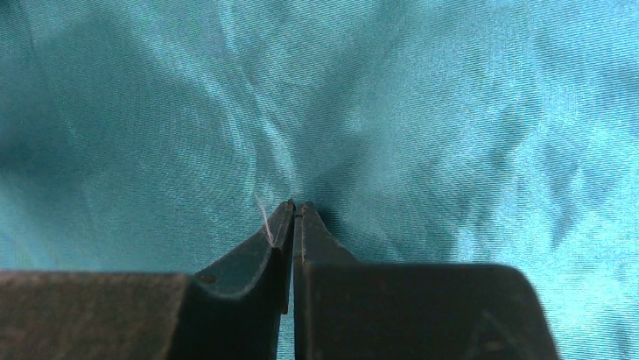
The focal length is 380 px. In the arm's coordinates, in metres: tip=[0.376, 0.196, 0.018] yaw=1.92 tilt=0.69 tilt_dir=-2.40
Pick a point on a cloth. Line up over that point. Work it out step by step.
Cloth: at (434, 91)
Going straight down, the gripper lands at: (296, 206)
Error right in the picture ~ 0.050 m
Error up in the picture ~ 0.047 m
Picture right, in the arm's axes = (cos(yaw), sin(yaw)) = (cos(1.92), sin(1.92)) = (-0.342, 0.940)
Picture up, in the arm's axes = (-sin(yaw), cos(yaw)) = (-0.940, -0.342)
Move = error right * picture right + error up * picture up = 0.050 * (-0.342, 0.940) + 0.047 * (-0.940, -0.342) = (-0.061, 0.031) m
Goal = tip + move = (0.376, 0.196) + (-0.061, 0.031) = (0.315, 0.227) m
Length of the move = sqrt((-0.061)**2 + 0.031**2) = 0.068 m
Already lined up (within 0.02 m)? 0.068 >= 0.02, so no
